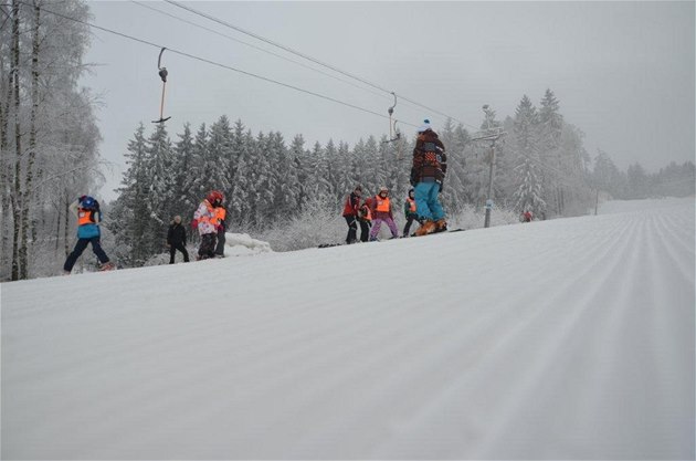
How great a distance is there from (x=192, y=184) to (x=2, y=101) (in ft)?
81.8

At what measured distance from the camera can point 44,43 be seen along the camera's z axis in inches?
407

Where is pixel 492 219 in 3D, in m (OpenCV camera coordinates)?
(8.75, -0.67, 22.27)

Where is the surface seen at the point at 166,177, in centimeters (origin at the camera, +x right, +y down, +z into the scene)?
(-1675, -489, 3381)

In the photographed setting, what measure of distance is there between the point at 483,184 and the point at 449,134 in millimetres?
7754

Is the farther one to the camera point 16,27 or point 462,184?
point 462,184

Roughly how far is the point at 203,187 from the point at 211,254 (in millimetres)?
28832

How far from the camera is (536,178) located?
33.2 m

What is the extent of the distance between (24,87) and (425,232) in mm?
11826

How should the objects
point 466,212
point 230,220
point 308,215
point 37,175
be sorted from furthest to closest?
point 230,220 > point 466,212 > point 308,215 > point 37,175

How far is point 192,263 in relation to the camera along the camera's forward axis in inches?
189

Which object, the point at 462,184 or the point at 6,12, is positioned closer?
the point at 6,12

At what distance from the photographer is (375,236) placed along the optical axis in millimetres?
9086

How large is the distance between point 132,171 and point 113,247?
7156mm

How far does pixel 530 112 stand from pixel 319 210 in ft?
113

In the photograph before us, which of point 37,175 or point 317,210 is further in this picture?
point 317,210

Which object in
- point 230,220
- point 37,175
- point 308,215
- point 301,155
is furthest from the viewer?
point 301,155

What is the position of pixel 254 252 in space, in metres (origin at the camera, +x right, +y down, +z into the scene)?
(-2.97, 0.70, 11.67)

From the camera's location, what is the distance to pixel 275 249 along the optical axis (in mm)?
15570

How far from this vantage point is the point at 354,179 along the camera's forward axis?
42.6 m

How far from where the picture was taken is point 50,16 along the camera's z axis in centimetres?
1050

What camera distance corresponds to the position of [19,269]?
32.3 ft

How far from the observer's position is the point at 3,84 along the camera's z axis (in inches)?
391
